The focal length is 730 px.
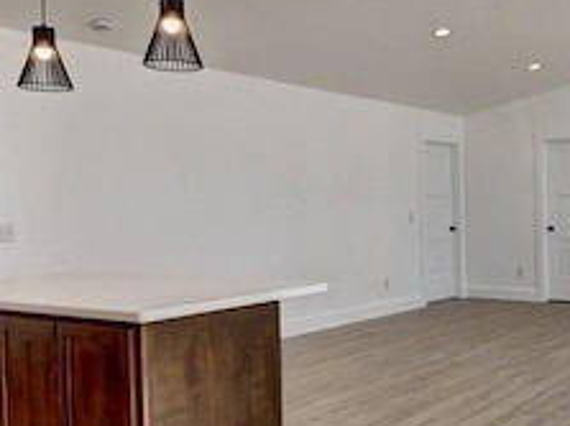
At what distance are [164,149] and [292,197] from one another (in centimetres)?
136

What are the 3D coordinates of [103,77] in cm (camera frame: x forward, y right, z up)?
(570, -117, 93)

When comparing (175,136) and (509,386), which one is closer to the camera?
(509,386)

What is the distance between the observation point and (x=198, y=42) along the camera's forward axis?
221 inches

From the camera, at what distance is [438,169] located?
8687mm

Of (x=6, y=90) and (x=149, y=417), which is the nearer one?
(x=149, y=417)

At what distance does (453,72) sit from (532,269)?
2.74 meters

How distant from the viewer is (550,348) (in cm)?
549

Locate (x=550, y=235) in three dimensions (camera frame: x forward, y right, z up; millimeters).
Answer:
(8140, 3107, -267)

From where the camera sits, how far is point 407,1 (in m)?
5.06

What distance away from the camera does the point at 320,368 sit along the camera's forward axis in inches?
212

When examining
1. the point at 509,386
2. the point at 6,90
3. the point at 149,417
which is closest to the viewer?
the point at 149,417

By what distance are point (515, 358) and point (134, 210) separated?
3000 millimetres

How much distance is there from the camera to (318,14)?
205 inches

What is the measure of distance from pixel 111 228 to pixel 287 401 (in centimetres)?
196

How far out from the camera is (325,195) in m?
7.24

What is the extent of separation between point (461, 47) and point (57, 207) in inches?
131

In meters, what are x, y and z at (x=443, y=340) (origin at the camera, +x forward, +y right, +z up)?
(6.12, 1.36, -1.10)

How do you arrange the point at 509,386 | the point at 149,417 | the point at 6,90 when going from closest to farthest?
1. the point at 149,417
2. the point at 509,386
3. the point at 6,90

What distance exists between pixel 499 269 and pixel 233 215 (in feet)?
12.1

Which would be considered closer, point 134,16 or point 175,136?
point 134,16

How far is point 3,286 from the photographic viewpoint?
3.50 m

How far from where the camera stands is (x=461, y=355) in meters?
5.44
